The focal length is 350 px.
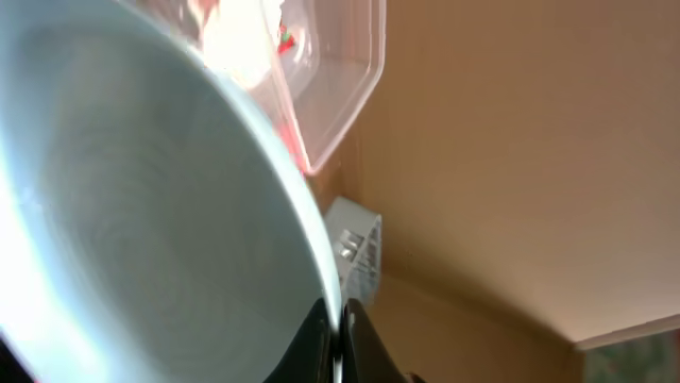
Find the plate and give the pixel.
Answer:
(139, 214)

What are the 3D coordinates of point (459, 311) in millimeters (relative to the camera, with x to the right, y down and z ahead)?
(359, 357, 1034)

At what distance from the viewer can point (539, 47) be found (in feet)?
1.459

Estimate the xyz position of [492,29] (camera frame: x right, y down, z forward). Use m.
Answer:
(0.203, -0.217, 0.456)

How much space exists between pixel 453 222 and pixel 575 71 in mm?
431

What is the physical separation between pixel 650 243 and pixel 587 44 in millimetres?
385

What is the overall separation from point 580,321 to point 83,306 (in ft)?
3.533

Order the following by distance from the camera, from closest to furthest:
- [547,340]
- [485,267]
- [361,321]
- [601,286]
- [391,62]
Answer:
[361,321] → [391,62] → [601,286] → [485,267] → [547,340]

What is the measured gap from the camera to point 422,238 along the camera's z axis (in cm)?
92.6

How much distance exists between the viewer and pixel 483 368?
0.931 meters

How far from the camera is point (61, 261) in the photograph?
144 mm

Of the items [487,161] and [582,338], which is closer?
[487,161]

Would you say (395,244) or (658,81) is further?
(395,244)

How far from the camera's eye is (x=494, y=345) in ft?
3.158

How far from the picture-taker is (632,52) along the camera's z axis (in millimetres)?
397

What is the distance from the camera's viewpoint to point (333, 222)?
704 mm

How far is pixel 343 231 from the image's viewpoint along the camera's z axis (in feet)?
2.270

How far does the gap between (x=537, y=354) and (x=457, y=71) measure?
82.4 centimetres
